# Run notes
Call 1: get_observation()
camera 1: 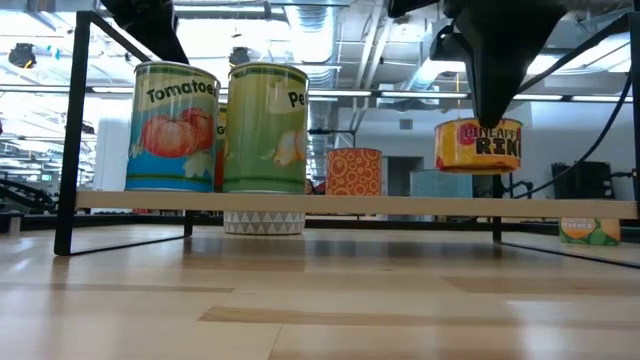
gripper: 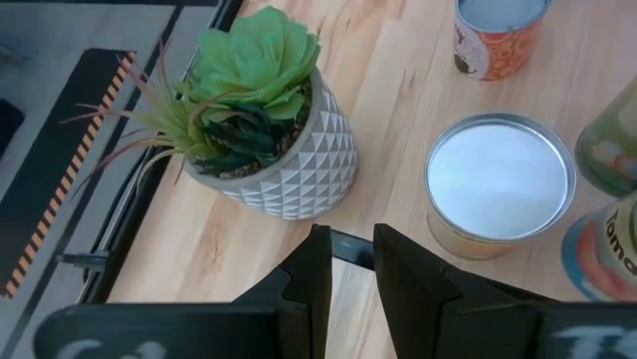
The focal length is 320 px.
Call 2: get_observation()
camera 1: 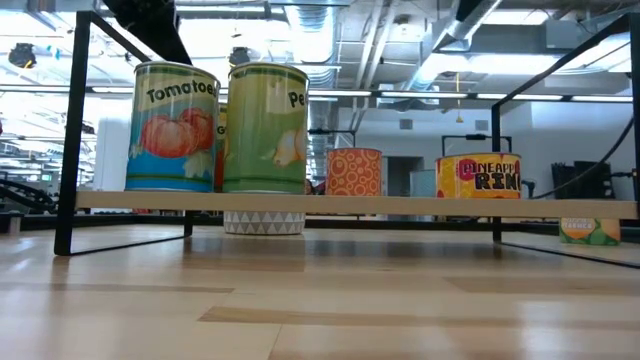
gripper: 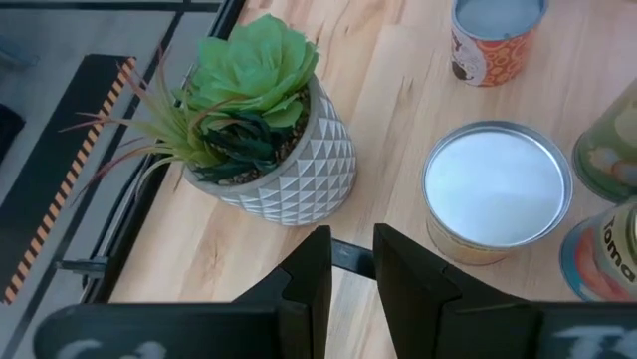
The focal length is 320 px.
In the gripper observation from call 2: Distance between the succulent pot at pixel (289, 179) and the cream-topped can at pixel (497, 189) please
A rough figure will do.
Straight line: 14 centimetres.
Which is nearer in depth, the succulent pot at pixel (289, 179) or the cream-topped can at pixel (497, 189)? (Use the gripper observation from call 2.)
The nearer one is the cream-topped can.
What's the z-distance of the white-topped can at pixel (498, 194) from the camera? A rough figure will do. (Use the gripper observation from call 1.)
16 centimetres, roughly.
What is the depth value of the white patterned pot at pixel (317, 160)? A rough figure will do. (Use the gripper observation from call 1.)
25 centimetres from the camera.
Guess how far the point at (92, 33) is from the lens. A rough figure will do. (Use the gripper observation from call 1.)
I'd say 218 centimetres.
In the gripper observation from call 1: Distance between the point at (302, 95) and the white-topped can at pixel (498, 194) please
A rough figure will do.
Somewhere around 14 centimetres.
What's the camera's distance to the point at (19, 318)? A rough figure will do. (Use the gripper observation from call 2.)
Maybe 160 centimetres.
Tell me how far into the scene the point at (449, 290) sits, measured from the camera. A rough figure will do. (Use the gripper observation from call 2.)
6 centimetres, roughly.
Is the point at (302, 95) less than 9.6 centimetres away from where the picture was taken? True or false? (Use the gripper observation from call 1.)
false
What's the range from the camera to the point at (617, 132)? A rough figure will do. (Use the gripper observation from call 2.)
I'd say 20 centimetres.
